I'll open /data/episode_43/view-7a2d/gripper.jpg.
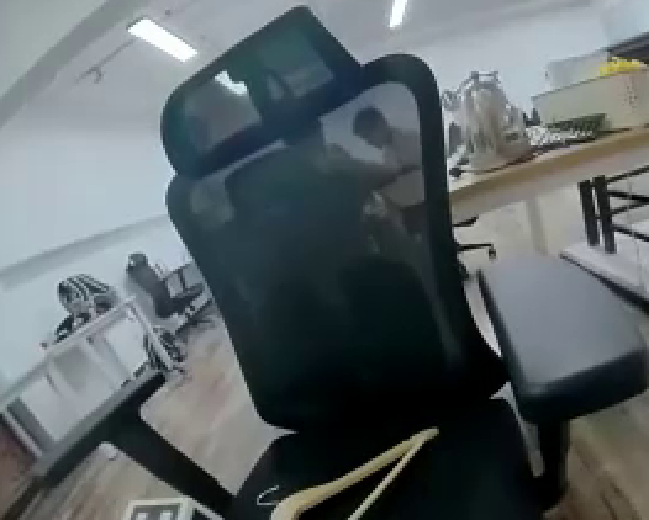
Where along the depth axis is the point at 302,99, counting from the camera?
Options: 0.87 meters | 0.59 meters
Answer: 0.59 meters
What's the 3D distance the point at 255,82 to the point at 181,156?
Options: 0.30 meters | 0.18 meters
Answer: 0.18 meters
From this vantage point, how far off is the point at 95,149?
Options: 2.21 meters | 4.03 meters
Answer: 4.03 meters
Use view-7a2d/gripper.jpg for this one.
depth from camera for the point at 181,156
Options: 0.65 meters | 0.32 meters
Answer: 0.65 meters
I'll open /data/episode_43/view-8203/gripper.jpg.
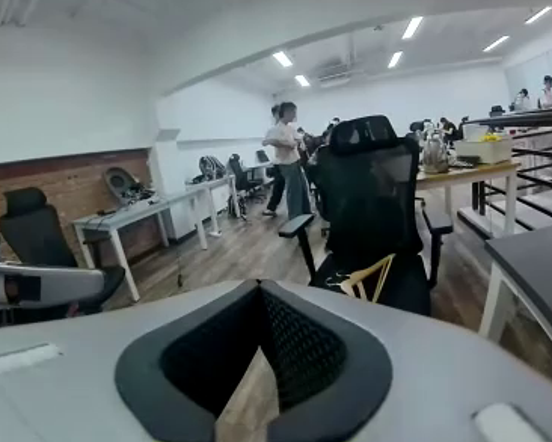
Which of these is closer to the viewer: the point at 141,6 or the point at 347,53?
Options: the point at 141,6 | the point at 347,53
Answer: the point at 141,6
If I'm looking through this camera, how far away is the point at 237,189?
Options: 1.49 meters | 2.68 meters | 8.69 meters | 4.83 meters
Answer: 4.83 meters
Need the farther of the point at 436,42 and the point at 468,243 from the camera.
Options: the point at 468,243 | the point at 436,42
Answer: the point at 436,42
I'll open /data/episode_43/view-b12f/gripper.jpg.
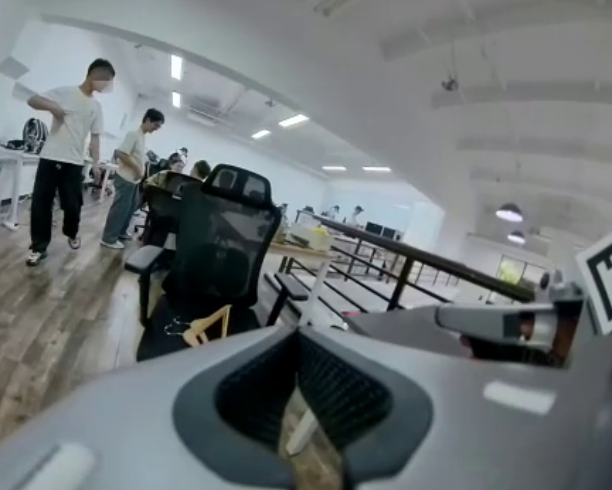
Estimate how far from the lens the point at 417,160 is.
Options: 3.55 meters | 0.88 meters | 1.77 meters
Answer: 3.55 meters
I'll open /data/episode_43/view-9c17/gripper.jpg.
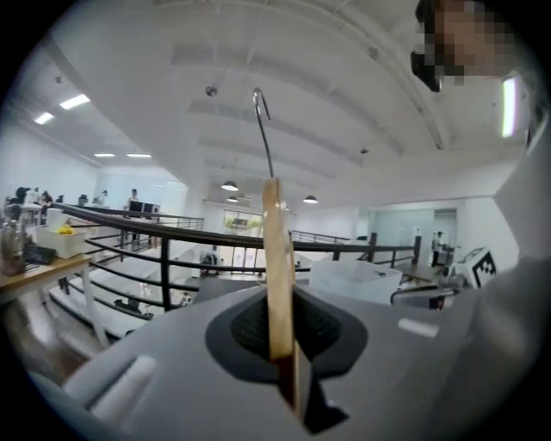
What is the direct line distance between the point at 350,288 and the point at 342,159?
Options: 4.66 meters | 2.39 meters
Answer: 4.66 meters
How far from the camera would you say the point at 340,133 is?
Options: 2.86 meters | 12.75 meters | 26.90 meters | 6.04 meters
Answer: 2.86 meters
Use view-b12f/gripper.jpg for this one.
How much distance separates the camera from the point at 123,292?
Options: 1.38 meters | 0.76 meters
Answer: 1.38 meters
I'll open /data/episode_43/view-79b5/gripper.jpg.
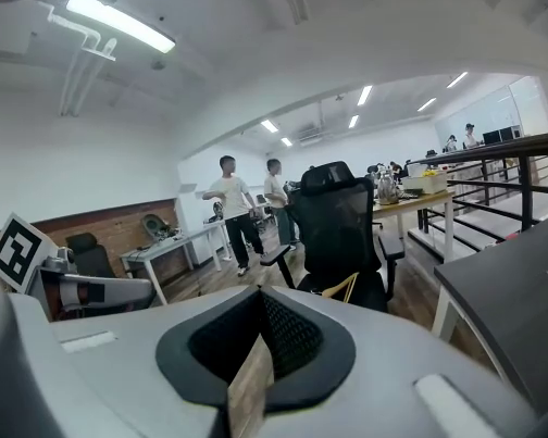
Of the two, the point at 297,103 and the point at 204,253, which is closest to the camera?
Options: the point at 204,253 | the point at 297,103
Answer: the point at 297,103
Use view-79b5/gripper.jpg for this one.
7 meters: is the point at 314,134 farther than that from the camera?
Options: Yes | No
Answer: No
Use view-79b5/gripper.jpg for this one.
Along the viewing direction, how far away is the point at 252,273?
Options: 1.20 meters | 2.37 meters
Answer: 2.37 meters
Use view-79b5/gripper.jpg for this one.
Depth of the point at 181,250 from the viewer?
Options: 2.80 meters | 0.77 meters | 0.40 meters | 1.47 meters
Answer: 2.80 meters
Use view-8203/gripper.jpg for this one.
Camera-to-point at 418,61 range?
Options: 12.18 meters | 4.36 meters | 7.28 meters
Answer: 4.36 meters
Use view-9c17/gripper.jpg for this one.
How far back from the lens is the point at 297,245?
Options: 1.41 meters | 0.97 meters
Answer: 0.97 meters
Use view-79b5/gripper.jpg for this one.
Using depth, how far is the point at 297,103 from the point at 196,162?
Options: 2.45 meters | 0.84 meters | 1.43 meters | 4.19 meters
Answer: 2.45 meters
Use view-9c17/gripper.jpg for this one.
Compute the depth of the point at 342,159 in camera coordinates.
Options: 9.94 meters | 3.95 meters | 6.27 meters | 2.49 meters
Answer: 3.95 meters
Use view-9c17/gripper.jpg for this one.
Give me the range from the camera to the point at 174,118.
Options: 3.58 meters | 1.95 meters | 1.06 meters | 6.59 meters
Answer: 1.95 meters
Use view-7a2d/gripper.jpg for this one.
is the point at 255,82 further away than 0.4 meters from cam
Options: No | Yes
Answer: Yes
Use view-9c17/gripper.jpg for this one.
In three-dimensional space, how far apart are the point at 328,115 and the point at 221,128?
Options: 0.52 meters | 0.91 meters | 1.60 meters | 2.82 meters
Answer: 2.82 meters
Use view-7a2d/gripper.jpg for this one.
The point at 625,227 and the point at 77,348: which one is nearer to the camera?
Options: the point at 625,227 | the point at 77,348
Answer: the point at 625,227
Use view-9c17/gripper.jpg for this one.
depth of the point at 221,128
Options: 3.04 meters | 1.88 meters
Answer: 3.04 meters
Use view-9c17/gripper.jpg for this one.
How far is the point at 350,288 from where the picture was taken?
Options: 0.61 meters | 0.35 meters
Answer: 0.35 meters
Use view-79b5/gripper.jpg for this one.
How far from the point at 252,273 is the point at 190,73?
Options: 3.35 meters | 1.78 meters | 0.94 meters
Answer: 3.35 meters
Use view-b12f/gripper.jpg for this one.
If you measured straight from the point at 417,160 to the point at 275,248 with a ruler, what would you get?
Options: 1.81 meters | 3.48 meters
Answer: 3.48 meters
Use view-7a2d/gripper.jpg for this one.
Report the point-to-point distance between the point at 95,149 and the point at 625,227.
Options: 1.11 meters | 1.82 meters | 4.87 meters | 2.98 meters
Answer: 4.87 meters
